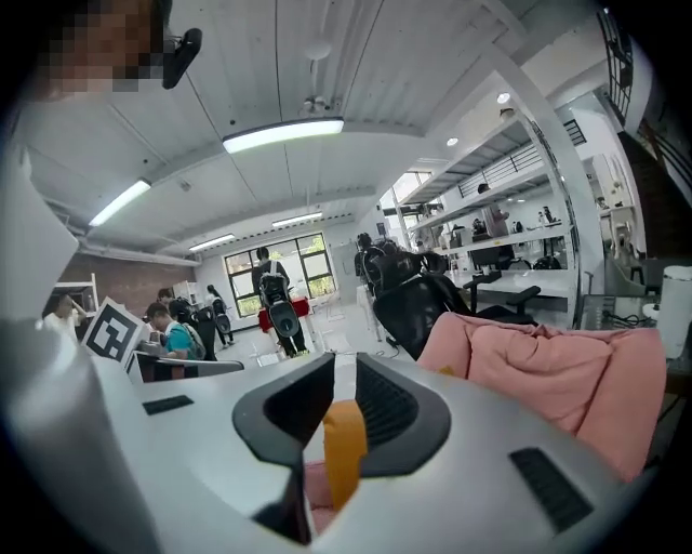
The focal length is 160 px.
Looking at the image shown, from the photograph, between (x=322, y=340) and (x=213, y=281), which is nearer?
(x=322, y=340)

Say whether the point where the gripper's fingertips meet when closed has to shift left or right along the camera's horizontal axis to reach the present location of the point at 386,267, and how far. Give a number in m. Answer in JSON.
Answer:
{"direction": "right", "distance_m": 0.204}

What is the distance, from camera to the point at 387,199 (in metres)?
5.520

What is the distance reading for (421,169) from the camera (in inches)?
232.01

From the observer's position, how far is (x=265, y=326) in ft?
8.185

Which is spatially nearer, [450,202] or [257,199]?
[257,199]

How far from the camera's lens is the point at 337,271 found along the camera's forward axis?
473.2cm

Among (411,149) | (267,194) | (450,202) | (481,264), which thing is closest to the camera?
(481,264)

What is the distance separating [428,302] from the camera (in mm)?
766

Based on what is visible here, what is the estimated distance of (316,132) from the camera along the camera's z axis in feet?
4.279

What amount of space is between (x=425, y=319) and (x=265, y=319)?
2546 mm

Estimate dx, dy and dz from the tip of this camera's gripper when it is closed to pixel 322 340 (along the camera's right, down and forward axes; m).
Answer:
(-0.372, 1.120, 2.513)

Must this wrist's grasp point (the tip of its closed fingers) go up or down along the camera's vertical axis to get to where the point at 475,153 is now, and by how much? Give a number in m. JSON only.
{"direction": "up", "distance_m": 1.100}

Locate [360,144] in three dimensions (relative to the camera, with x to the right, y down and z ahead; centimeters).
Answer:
(22.6, -185.2, 202.6)

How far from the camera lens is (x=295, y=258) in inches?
189.50

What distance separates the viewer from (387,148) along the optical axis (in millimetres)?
2197

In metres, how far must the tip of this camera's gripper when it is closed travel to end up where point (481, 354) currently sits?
0.482

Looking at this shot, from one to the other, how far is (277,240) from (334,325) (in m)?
3.076

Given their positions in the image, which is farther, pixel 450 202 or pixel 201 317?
pixel 450 202

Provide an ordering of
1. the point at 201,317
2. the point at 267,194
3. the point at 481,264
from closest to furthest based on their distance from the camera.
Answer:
the point at 201,317, the point at 481,264, the point at 267,194

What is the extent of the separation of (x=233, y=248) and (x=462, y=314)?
5.401 metres

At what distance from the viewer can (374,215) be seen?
5219mm

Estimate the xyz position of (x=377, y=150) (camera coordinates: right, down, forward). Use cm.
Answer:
(52.2, -191.3, 222.5)

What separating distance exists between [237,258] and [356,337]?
4218 mm

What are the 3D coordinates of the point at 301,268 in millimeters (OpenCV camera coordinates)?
(-1338, -67, 4849)

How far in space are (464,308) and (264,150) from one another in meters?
2.577

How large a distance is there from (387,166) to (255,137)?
241.8cm
